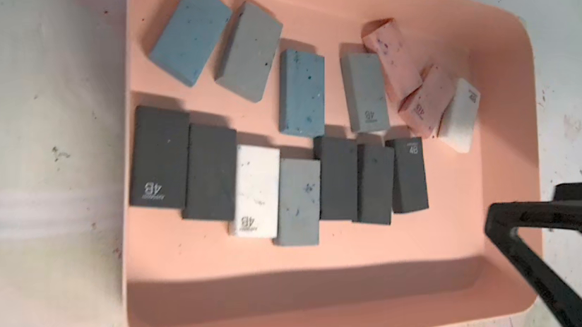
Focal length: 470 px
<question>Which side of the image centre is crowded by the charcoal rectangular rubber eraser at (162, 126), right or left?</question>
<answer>left</answer>
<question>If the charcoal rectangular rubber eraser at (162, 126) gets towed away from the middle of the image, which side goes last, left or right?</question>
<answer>right</answer>
